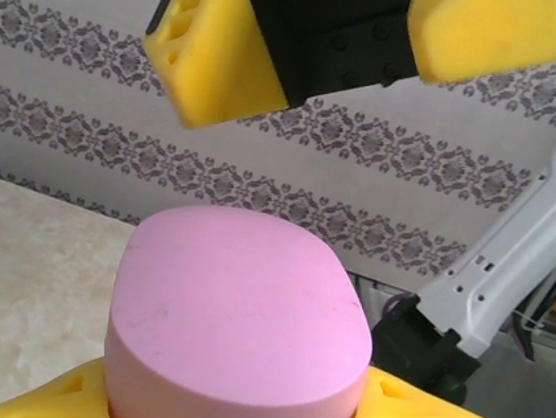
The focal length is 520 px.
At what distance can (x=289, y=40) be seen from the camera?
0.200 metres

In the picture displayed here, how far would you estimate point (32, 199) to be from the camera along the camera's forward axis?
69.4cm

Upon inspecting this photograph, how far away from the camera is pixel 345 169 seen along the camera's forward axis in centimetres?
74.9

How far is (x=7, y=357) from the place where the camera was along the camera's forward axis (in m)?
0.452

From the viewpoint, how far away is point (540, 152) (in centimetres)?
72.5

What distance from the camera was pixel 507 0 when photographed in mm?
110

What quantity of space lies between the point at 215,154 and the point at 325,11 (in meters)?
0.571

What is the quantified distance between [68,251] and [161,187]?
0.200 metres

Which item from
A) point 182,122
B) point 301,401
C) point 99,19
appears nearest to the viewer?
point 301,401

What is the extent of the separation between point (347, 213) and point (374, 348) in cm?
31.5

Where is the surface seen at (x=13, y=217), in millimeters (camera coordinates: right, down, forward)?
(-343, 11, 644)

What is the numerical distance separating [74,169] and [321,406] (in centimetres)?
78.6

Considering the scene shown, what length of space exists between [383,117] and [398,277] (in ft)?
0.820

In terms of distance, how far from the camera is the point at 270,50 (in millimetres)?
187

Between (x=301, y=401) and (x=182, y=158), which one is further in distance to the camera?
(x=182, y=158)

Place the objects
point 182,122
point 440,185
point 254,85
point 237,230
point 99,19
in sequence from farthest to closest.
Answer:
point 440,185 → point 99,19 → point 254,85 → point 182,122 → point 237,230

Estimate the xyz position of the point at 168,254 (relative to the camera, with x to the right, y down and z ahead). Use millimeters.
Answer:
(-18, 7, 82)

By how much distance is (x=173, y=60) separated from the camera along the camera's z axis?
0.492 feet

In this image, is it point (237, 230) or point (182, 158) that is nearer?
point (237, 230)

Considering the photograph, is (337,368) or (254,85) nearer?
(337,368)

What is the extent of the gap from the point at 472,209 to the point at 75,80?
0.595 metres

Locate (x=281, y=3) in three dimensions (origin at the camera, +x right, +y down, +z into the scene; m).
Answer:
(0.001, -0.077, 0.196)

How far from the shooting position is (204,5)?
157 millimetres
